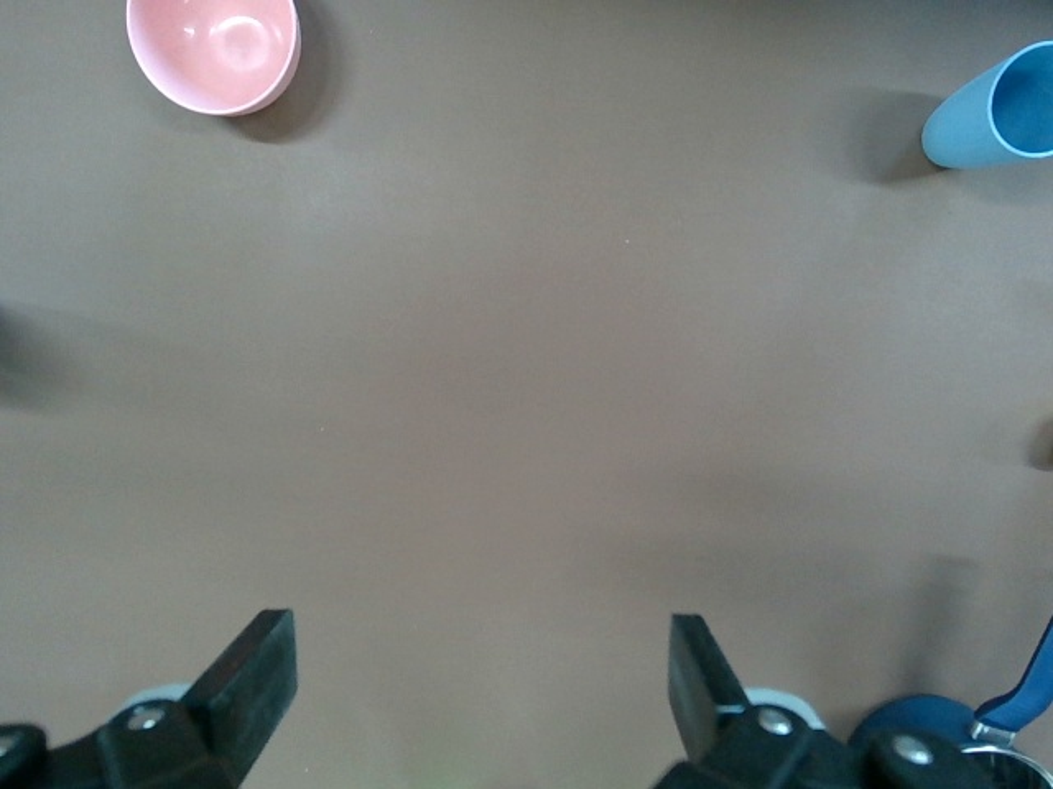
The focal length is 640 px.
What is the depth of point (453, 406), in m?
0.606
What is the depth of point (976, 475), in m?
0.607
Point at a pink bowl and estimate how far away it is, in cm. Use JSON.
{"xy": [218, 56], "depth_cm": 54.5}
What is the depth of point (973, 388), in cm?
59.1
